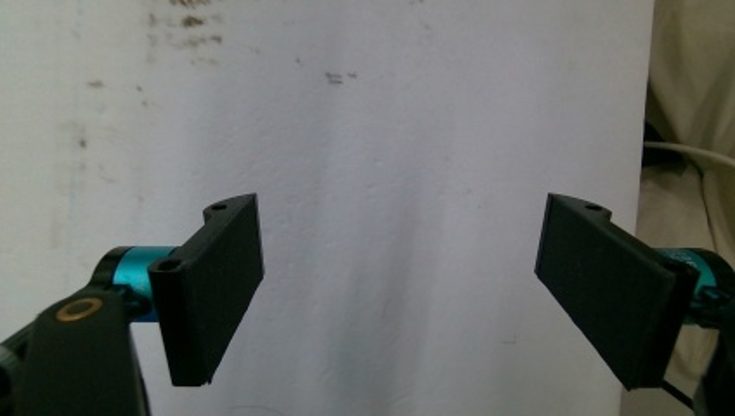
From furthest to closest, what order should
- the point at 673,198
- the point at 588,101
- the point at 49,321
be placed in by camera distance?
1. the point at 673,198
2. the point at 588,101
3. the point at 49,321

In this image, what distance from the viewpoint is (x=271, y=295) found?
0.648 feet

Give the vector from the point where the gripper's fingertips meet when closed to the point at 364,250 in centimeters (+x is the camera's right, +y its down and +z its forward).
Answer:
(-1.1, 1.5, 8.4)

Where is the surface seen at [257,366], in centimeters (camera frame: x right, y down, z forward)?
(-5.8, 8.4, 19.8)

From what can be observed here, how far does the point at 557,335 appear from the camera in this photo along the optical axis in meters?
0.20

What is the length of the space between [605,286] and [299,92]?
0.17 m

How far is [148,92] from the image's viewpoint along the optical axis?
197 mm

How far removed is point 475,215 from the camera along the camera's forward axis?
196 mm

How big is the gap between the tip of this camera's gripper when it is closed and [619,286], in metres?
0.06

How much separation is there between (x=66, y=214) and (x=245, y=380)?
0.13 metres

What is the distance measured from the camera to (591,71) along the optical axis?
0.20m

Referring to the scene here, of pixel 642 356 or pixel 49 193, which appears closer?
pixel 642 356

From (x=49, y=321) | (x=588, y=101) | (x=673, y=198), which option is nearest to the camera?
(x=49, y=321)

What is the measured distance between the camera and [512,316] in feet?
0.65

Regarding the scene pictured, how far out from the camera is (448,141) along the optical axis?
0.644ft

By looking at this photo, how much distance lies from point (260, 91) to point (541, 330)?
0.635 feet

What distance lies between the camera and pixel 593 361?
0.645 ft

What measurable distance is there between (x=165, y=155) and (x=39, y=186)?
7.0 centimetres

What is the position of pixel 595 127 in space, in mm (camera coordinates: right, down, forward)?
(119, -42, 195)

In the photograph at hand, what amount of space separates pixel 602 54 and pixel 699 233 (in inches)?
8.69

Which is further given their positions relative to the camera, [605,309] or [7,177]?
[7,177]

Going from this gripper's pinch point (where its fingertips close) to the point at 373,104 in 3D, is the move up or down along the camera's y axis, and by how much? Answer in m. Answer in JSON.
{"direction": "up", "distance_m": 0.061}

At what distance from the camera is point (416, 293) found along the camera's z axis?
19.7cm

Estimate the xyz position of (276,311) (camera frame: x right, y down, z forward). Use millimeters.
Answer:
(-48, 54, 198)

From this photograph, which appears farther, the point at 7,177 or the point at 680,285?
the point at 7,177

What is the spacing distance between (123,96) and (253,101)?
0.07 m

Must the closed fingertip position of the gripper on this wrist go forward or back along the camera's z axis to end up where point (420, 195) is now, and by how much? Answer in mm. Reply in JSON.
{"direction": "forward", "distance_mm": 83}
